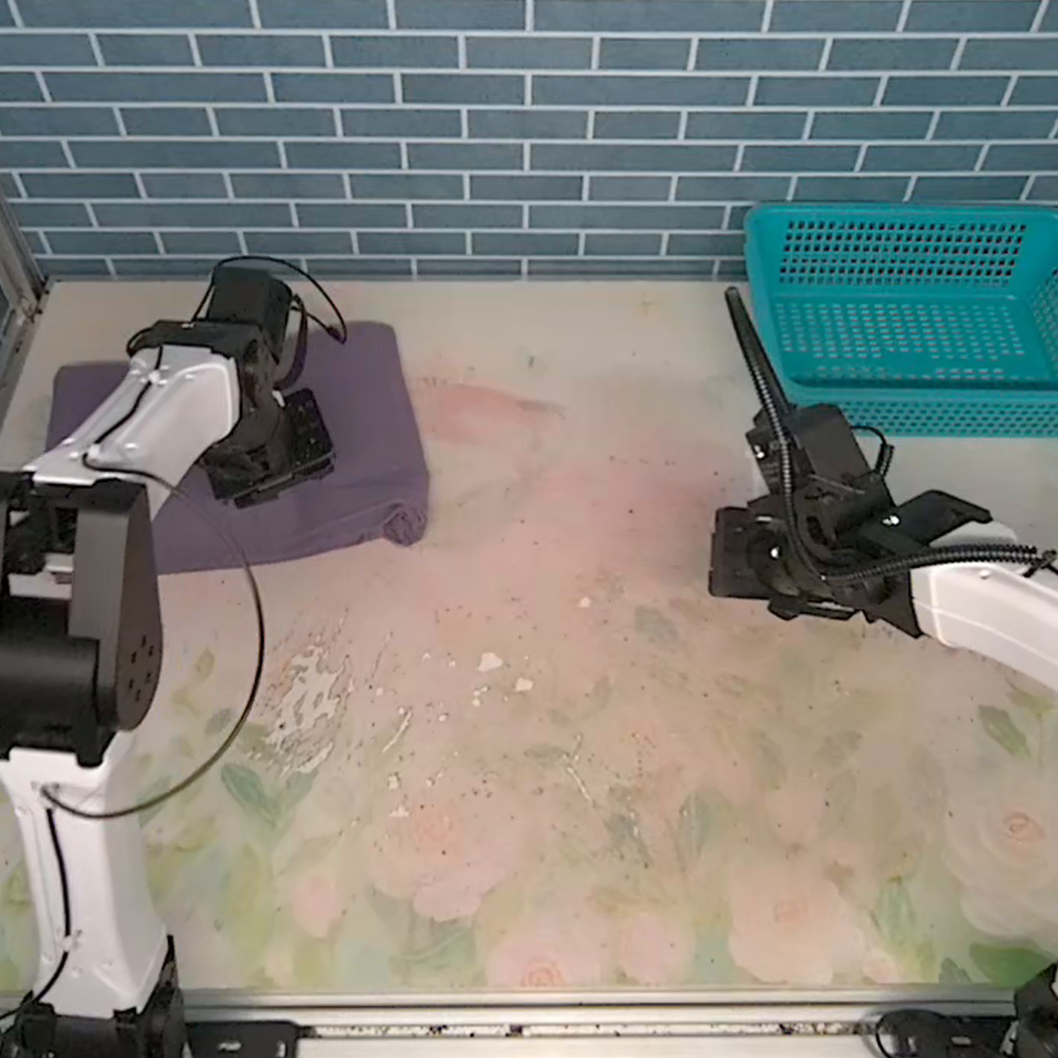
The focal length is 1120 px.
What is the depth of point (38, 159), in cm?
114.4
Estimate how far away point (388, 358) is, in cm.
116.6
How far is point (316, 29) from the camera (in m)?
1.03
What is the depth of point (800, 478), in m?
0.71
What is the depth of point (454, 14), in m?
1.02
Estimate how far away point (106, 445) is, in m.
0.60
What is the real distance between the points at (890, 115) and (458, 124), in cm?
42.8
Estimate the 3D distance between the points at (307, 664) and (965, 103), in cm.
81.2
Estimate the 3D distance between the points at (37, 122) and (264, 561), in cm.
49.8
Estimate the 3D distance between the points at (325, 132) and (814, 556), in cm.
67.3
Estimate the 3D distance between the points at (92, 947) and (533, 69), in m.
0.79
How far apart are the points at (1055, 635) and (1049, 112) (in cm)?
72.7
